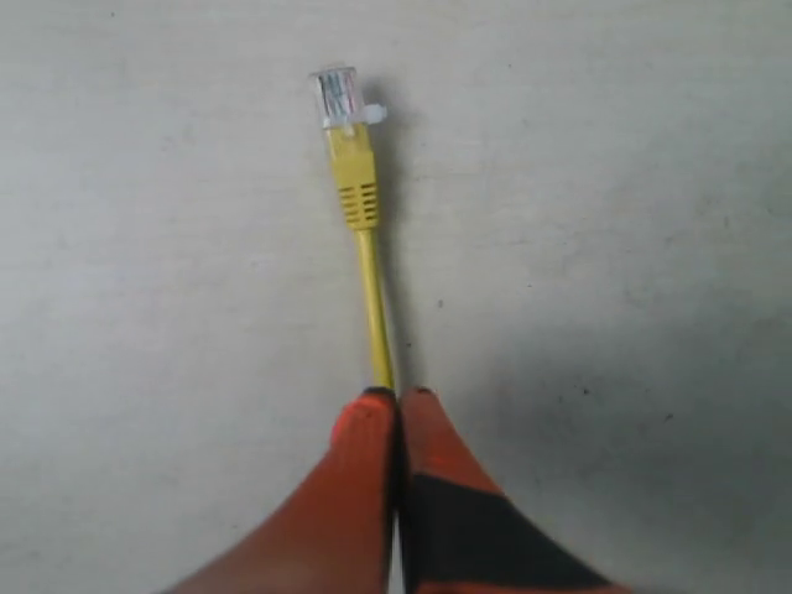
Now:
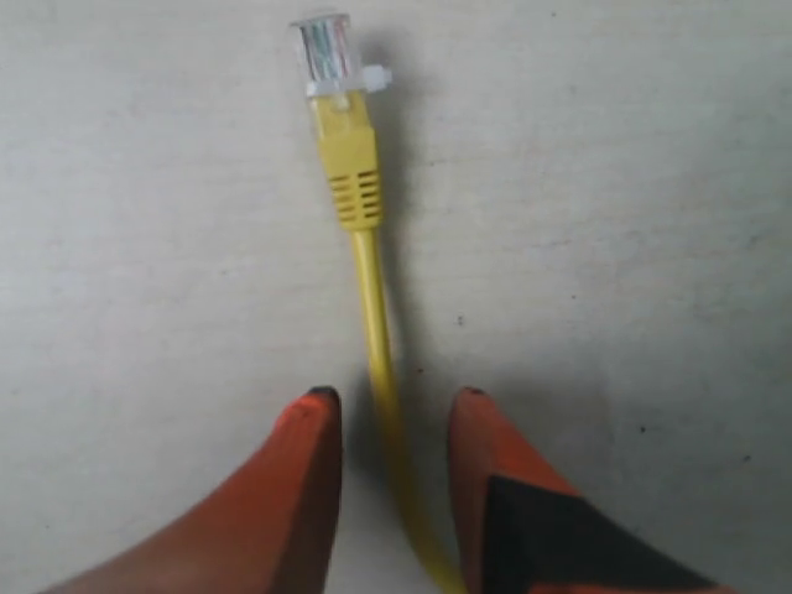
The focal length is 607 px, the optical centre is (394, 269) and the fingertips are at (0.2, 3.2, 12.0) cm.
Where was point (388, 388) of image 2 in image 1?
[384, 361]
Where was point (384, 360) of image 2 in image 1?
[381, 338]
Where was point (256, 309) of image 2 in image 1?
[278, 295]
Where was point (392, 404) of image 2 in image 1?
[387, 374]
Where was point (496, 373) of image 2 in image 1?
[468, 347]
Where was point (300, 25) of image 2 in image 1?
[318, 75]
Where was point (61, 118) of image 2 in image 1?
[126, 145]
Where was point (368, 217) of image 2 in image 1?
[368, 219]
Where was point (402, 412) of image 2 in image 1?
[395, 379]
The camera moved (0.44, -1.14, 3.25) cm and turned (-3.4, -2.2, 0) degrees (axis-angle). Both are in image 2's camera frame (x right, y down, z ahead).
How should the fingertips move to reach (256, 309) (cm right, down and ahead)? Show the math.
Same point in image 1: (278, 295)
Lens distortion: small
Corrected for the turn = (278, 295) rotated by (3.4, 2.2, 0) degrees = (302, 259)
Parallax in y = 259 - 309 = -50 px
Pixels from centre = 259 - 269 = -10 px
Depth = (focal length · move down - pixels from centre · move ahead) / parallax = (607 · (-1.14) - (-10) · 3.25) / (-50) = (-691.98 - (-32.5)) / (-50) = -659.48 / (-50) = 13.2 cm
Right of the camera = (x - centre x) · depth / focal length = (256 - 394) · 13.2 / 607 = -3.0 cm
Down from the camera = (y - centre y) · depth / focal length = (309 - 269) · 13.2 / 607 = 0.9 cm
Offset = (right, down, depth) - fingertips = (-3.0, 0.9, 13.2) - (0.2, 3.2, 12.0) = (-3.2, -2.3, 1.2) cm
Between the fingers? no
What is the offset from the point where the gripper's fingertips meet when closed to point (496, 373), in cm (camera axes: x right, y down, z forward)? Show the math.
Same point in image 1: (468, 347)
Lens distortion: small
Corrected for the turn = (468, 347) rotated by (3.4, 2.2, 0) degrees = (491, 311)
Parallax in y = 311 - 373 = -62 px
Pixels from centre = 311 - 269 = 42 px
Depth = (focal length · move down - pixels from centre · move ahead) / parallax = (607 · (-1.14) - 42 · 3.25) / (-62) = (-691.98 - 136.5) / (-62) = -828.48 / (-62) = 13.4 cm
Right of the camera = (x - centre x) · depth / focal length = (496 - 394) · 13.4 / 607 = 2.3 cm
Down from the camera = (y - centre y) · depth / focal length = (373 - 269) · 13.4 / 607 = 2.3 cm
Offset = (right, down, depth) - fingertips = (2.3, 2.3, 13.4) - (0.2, 3.2, 12.0) = (2.1, -0.9, 1.4) cm
Between the fingers? no
